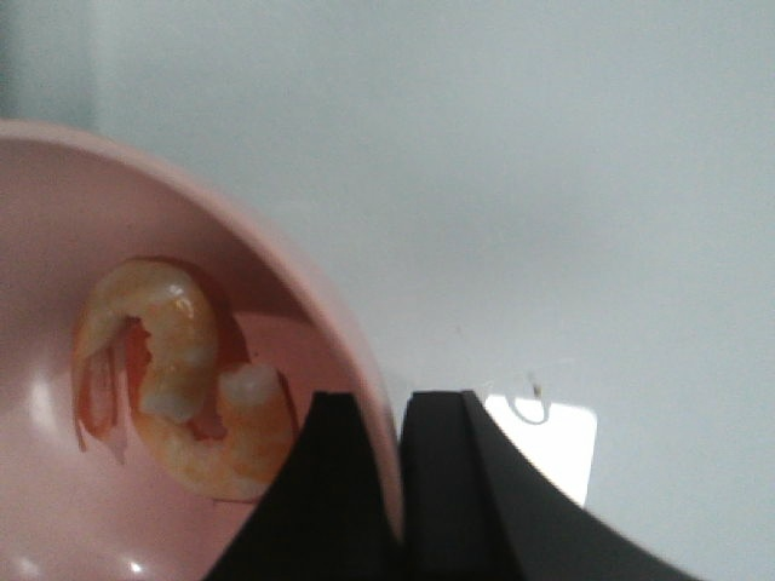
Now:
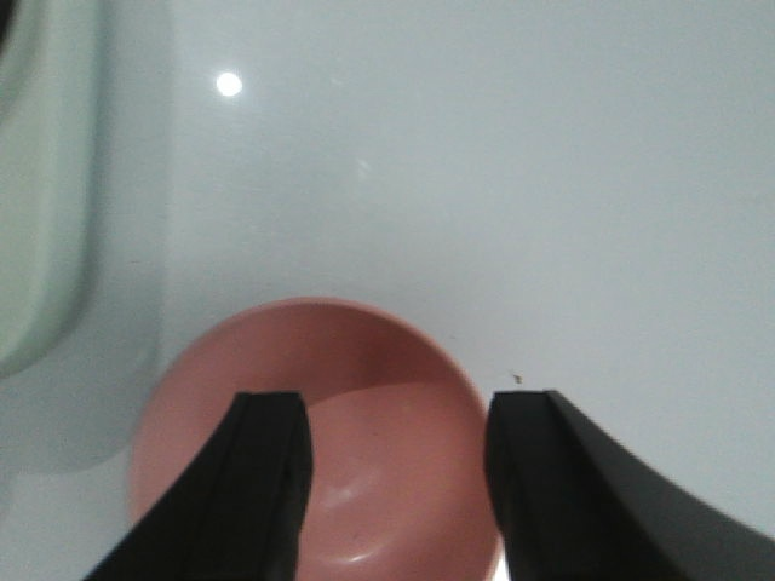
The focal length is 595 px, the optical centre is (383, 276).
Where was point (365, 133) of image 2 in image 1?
[352, 19]
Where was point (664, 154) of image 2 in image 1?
out of view
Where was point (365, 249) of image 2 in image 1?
[347, 194]
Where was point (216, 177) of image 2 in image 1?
[146, 81]
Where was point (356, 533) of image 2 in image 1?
hidden
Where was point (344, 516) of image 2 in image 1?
hidden
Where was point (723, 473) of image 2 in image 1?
out of view
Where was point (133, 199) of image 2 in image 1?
[40, 110]
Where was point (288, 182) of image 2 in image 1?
[245, 91]
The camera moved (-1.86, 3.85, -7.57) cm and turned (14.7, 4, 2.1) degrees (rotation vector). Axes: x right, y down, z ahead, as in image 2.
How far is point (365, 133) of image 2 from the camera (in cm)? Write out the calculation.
Same point in image 1: (352, 19)
Lens distortion: small
With the camera's turn undone = (352, 19) rotated by (-14.7, -4, -2.1) degrees = (308, 186)
Shift in x = 308 − 365 = -57 px
Pixels from centre = 308 − 383 = -75 px
Depth = (focal length × move right − pixels from centre × move ahead) ÷ shift = (595 × (-1.86) − (-75) × (-7.57)) ÷ (-57) = (-1106.7 − 567.75) ÷ (-57) = -1674.45 ÷ (-57) = 29.4 cm
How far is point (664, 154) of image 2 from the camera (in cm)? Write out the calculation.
Same point in image 1: out of view, so can't triangulate
Estimated depth ≈ 29.1 cm
